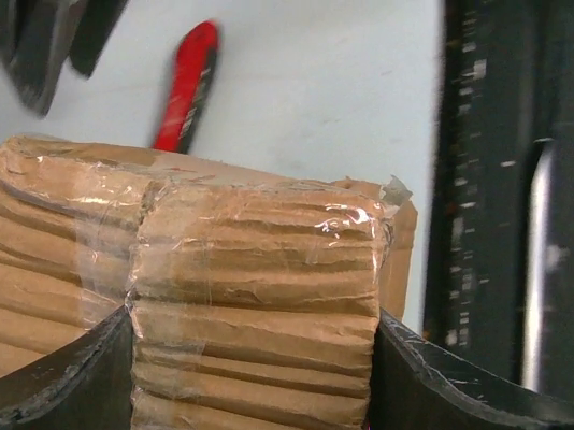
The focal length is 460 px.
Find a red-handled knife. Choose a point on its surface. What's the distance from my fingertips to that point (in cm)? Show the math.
Where the fingertips would meet: pixel (253, 314), depth ≈ 14.9 cm
Red-handled knife: pixel (199, 47), depth ≈ 38.7 cm
Forward = object depth - fingertip depth = 38.7 - 14.9 = 23.8 cm
Right of the fingertips ≈ -5.0 cm
Down from the fingertips ≈ -19.6 cm
Distance = √(forward² + right² + down²) = √(23.8² + (-5.0)² + (-19.6)²) = 31.2 cm
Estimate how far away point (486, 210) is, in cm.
32.6
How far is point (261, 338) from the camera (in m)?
0.128
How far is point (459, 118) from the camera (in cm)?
33.8
